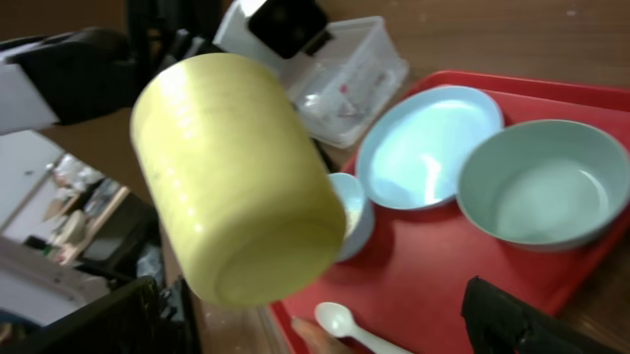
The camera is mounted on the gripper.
Looking across the image horizontally, which side of the gripper fingers is the red tray at pixel (399,284) on?
1: left
2: right
2
Is the spoon at pixel (333,315) offset to the left relative to the end effector?
1: No
2: Yes
1
Does pushing the gripper 30 cm ahead make its fingertips undershoot the spoon at pixel (333,315)?
1: Yes
2: No
2
